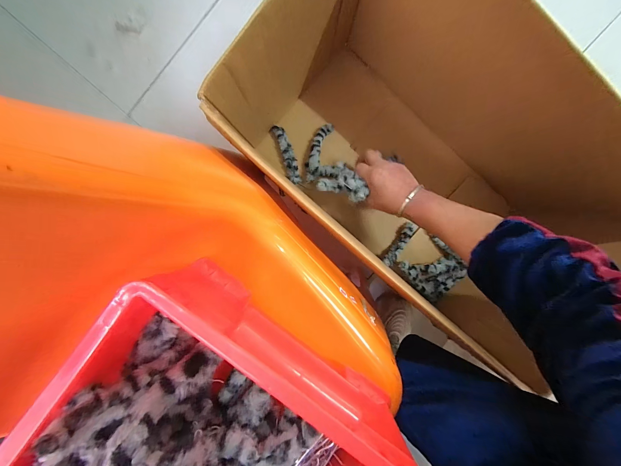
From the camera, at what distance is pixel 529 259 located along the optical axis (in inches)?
10.96

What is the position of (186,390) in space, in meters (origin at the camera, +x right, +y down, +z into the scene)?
(-0.089, 0.113, 0.188)

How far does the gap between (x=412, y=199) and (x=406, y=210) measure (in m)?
0.018

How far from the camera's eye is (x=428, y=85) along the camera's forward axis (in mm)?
456

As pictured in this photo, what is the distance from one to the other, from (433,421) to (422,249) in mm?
330

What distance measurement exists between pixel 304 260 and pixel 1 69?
70.9cm

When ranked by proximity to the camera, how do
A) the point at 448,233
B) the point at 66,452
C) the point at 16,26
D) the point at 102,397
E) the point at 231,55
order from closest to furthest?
1. the point at 66,452
2. the point at 102,397
3. the point at 231,55
4. the point at 448,233
5. the point at 16,26

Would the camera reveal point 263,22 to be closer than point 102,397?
No

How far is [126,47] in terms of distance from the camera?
504mm

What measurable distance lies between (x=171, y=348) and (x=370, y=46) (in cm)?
55.7

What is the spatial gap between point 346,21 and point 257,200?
14.91 inches

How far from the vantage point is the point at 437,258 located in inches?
22.68

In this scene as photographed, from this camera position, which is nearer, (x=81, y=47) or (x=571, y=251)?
(x=571, y=251)

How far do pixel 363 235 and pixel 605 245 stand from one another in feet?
1.226

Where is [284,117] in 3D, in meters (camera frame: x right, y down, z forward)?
(-0.053, -0.234, 0.528)

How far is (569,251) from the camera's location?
26.9 centimetres

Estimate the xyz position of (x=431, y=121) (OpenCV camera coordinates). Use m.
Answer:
(0.240, -0.221, 0.517)

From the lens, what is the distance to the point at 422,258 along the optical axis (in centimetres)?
59.2

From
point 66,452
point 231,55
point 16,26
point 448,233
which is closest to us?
point 66,452

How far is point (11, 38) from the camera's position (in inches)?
19.47

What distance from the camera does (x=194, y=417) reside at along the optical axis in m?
0.210

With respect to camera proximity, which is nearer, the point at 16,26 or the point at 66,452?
the point at 66,452

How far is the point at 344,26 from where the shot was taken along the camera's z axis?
1.466 ft
